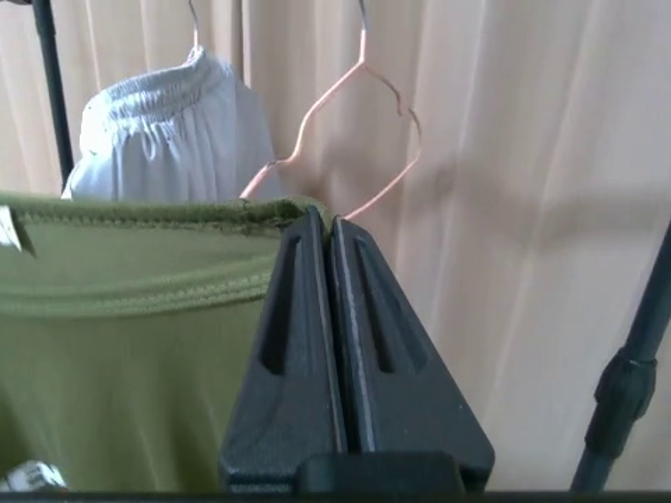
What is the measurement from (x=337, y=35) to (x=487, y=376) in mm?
540

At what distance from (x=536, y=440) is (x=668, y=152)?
447 mm

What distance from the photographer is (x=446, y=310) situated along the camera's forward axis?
27.80 inches

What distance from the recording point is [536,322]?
65.4 cm

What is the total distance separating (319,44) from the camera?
2.067ft

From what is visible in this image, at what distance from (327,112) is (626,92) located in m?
0.35

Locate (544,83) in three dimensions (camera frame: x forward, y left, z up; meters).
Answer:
(0.545, -0.237, 0.192)

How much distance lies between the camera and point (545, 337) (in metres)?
0.66

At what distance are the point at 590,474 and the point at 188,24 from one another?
0.73 m

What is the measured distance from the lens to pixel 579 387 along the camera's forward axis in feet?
2.19

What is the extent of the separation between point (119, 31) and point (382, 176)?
507 millimetres

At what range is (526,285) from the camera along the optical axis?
2.098ft

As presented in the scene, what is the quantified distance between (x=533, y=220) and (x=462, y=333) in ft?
0.66

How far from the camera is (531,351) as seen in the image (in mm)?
673

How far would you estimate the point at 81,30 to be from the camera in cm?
74.5

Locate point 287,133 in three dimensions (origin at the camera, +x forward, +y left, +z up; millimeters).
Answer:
(690, 74, 178)

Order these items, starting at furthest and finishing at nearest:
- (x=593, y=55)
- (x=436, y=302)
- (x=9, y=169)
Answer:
(x=9, y=169) > (x=436, y=302) > (x=593, y=55)

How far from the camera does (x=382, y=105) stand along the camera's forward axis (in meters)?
0.62

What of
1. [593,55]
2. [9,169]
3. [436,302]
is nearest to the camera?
[593,55]

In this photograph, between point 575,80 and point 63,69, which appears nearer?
point 575,80

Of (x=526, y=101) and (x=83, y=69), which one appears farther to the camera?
(x=83, y=69)

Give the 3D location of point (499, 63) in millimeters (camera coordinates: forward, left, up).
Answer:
(557, -192, 221)

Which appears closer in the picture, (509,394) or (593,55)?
(593,55)
